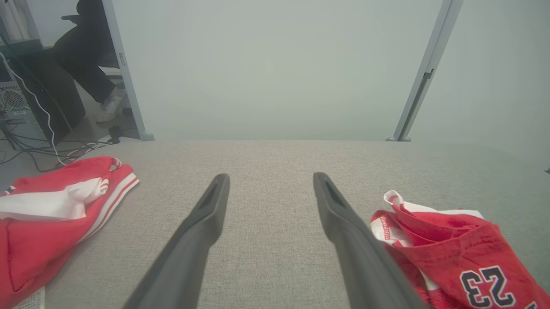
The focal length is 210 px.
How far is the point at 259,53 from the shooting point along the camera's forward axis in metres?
0.661

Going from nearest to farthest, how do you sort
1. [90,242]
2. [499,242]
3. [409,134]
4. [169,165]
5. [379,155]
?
[499,242] → [90,242] → [169,165] → [379,155] → [409,134]

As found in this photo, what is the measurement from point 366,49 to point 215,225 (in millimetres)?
787

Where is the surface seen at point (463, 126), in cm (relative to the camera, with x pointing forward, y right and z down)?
(86.8, 80.2, -16.6)

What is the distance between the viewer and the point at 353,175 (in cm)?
37.2

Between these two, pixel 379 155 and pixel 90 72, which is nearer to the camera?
pixel 379 155

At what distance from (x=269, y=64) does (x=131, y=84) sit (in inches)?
18.34

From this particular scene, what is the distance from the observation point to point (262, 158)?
0.417m

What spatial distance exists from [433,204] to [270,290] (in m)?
0.277

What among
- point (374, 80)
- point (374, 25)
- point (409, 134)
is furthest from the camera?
point (409, 134)

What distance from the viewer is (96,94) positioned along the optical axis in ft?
4.696

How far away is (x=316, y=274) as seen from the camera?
0.741 feet

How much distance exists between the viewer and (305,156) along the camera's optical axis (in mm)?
426

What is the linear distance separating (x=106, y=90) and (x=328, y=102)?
1.584 meters

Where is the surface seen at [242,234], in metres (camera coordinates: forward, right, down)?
(0.261, -0.040, 0.086)

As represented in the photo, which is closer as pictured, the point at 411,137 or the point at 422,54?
the point at 422,54

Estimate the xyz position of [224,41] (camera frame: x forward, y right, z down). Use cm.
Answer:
(63.5, -15.4, -37.9)

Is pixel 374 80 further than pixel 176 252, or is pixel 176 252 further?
pixel 374 80

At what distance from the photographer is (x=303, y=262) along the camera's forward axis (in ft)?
0.777

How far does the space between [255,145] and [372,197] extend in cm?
26.0

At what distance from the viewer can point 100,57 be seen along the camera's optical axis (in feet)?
4.331

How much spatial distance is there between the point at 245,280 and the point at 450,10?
36.70 inches

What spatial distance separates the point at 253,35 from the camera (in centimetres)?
63.3
